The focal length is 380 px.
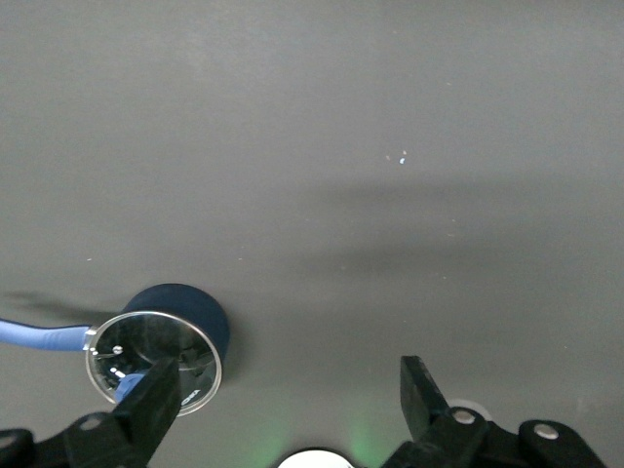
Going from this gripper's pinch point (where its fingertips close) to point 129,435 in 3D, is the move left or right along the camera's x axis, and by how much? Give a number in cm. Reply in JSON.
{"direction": "left", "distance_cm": 4.6}

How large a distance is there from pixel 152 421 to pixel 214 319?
411mm

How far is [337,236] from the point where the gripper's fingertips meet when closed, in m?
0.359

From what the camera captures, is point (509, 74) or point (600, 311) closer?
point (509, 74)

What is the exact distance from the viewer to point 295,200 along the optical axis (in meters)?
0.496

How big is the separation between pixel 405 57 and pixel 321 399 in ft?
1.686

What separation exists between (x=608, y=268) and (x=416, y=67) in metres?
0.403

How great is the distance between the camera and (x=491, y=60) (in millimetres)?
441

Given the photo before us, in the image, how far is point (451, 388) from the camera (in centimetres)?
61.1

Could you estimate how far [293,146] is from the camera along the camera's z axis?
472 mm

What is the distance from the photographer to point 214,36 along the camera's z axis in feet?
1.397

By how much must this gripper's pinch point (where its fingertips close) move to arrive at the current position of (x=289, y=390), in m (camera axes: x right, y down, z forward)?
(-0.032, 0.183, 0.442)

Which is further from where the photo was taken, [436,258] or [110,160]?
[436,258]

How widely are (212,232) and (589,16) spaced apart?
518 mm

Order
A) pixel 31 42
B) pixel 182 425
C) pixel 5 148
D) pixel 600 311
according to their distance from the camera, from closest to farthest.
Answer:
pixel 31 42, pixel 5 148, pixel 600 311, pixel 182 425

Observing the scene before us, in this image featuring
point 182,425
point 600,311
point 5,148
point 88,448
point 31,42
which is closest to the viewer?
point 88,448

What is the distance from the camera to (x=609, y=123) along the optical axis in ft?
1.538

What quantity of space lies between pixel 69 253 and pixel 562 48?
67.6 centimetres

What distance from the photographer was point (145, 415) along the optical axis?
0.121 meters

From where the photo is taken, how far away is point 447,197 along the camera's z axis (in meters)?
0.499

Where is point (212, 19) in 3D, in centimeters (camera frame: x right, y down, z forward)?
(-11.5, -24.4, 42.0)

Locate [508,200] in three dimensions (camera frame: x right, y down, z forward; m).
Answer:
(0.258, -0.050, 0.502)

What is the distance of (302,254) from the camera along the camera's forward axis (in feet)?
1.718

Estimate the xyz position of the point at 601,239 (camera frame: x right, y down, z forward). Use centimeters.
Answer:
(40.1, 0.2, 52.5)

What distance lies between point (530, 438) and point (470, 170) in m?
0.441

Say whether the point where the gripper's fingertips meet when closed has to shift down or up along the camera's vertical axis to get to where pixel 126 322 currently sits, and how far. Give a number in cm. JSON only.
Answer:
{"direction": "down", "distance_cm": 4.3}
